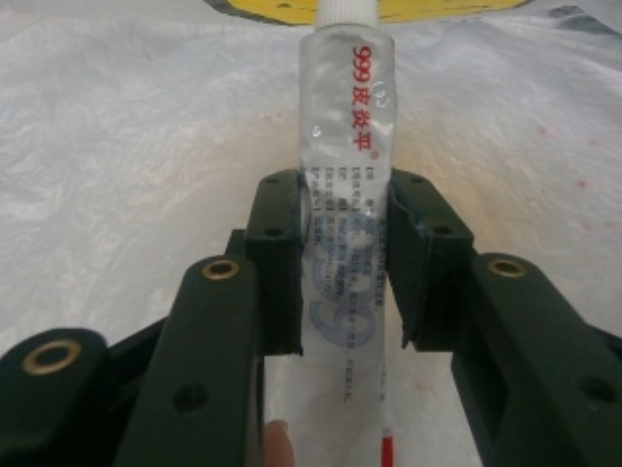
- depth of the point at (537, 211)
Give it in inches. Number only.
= 7.0
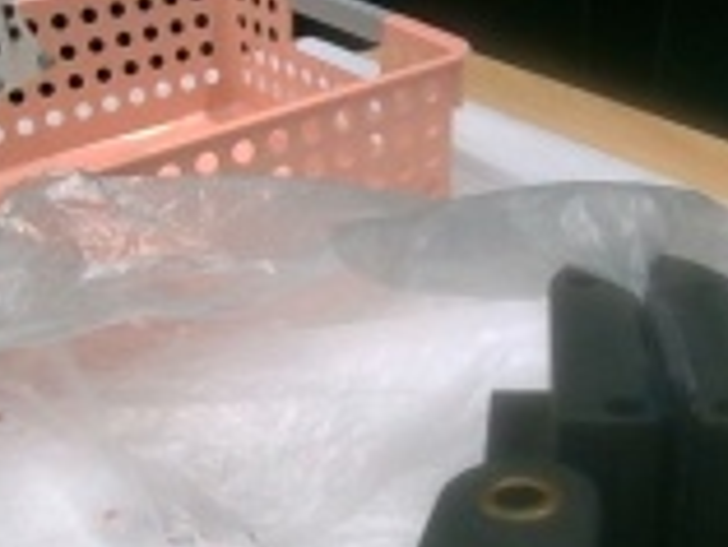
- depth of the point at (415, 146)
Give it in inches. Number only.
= 17.5
